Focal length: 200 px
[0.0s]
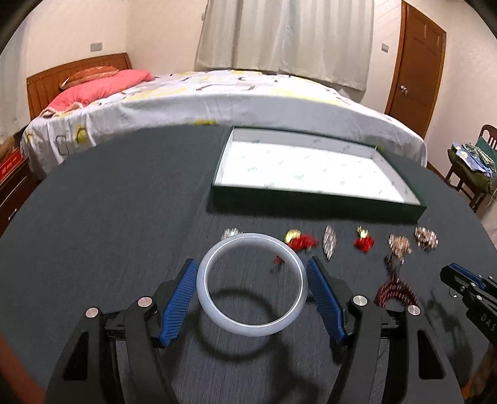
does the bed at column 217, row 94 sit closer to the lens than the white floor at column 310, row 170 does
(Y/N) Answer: N.
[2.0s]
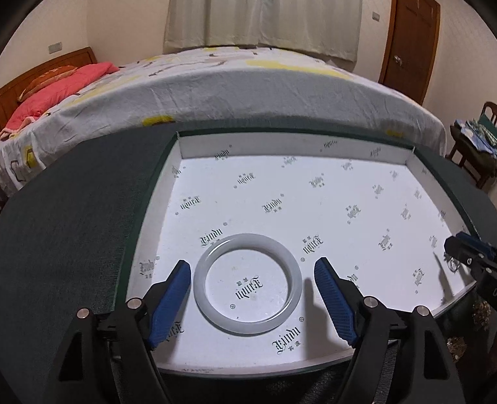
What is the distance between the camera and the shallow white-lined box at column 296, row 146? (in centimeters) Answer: 21.7 cm.
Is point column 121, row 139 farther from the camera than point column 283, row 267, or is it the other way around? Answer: Point column 121, row 139.
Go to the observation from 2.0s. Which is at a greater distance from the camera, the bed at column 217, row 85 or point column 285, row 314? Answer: The bed at column 217, row 85.
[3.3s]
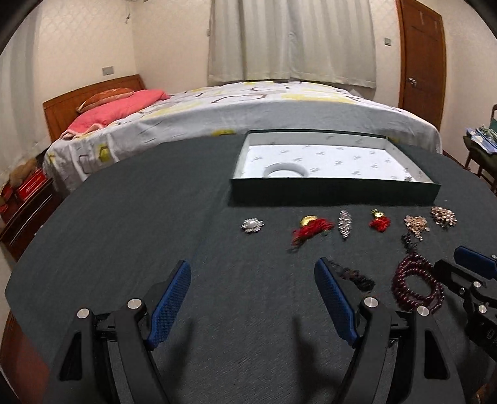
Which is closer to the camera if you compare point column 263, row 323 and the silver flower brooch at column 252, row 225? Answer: Point column 263, row 323.
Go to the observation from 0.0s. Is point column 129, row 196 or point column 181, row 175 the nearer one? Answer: Point column 129, row 196.
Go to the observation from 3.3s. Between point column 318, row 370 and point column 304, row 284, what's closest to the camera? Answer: Point column 318, row 370.
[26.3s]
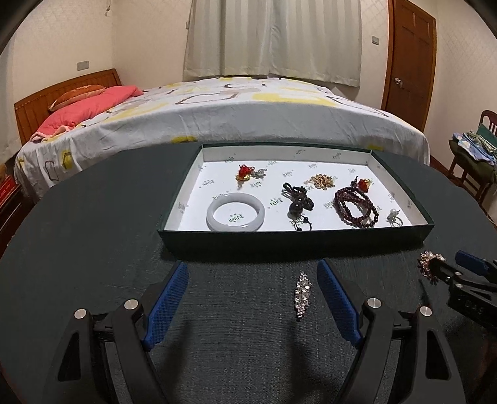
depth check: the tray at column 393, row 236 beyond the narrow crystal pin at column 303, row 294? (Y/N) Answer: Y.
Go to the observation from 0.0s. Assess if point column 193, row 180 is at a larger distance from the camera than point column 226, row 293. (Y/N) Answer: Y.
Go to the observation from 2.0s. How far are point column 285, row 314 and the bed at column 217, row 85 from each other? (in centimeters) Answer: 39.0 cm.
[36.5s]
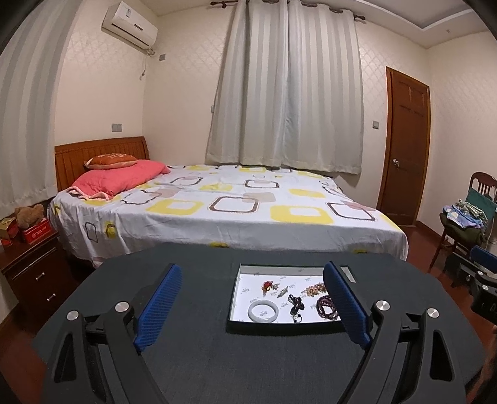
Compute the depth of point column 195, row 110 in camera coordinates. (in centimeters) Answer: 198.7 cm.
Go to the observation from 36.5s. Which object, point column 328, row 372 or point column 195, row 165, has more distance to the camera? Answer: Point column 195, row 165.
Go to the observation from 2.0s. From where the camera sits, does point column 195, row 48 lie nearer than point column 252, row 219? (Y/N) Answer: N.
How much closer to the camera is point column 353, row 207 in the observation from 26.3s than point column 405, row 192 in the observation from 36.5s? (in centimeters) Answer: 172.9 cm.
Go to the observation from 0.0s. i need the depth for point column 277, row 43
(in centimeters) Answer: 135.5 cm.
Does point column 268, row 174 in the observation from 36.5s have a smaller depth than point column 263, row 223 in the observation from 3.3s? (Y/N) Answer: N.
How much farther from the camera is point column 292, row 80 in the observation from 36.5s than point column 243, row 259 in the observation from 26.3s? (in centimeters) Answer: 154.0 cm.
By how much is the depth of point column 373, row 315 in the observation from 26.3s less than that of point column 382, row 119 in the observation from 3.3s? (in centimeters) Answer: 44.4 cm.
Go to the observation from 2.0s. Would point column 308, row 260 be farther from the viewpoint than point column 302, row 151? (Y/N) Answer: N.
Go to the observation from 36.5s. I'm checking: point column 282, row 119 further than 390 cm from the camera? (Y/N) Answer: N.
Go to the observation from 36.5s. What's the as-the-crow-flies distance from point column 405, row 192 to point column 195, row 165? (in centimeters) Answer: 259.4 cm.
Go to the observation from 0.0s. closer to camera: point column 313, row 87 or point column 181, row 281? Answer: Point column 181, row 281.
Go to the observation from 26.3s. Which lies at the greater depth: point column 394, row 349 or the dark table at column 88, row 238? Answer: The dark table at column 88, row 238.
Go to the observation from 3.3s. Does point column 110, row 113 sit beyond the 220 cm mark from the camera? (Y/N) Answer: N.
